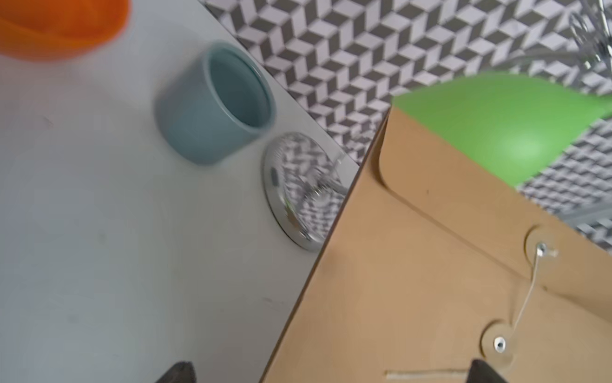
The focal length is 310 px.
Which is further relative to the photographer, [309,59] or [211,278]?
[309,59]

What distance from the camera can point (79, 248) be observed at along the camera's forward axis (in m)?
0.22

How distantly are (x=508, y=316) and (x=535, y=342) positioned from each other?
0.084ft

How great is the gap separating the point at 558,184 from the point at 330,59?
58.6 cm

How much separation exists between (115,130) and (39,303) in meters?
0.13

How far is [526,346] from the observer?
185mm

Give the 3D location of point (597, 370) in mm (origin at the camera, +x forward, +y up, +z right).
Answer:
(204, -109, 191)

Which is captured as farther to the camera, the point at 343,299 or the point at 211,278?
the point at 211,278

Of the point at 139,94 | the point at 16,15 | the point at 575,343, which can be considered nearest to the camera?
the point at 575,343

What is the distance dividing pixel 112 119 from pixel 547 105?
32.2 cm

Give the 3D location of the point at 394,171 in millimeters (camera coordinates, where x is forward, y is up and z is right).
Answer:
(156, 10, 45)

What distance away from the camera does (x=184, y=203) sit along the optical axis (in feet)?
0.97

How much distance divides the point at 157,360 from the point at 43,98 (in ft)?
0.65

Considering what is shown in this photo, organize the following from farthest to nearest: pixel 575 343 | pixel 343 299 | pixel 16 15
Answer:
1. pixel 16 15
2. pixel 575 343
3. pixel 343 299

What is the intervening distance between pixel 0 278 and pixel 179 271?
0.11 metres

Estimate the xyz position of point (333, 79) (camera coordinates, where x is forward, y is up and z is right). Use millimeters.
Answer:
(493, 166, 45)

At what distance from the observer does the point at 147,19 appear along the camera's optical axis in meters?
0.33

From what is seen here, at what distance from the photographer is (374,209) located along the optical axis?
159 millimetres

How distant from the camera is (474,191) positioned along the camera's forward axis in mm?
170

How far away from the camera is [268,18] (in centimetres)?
42.0

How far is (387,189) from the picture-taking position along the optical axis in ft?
0.53

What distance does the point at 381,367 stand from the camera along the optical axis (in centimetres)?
15.8

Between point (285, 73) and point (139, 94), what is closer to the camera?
point (139, 94)
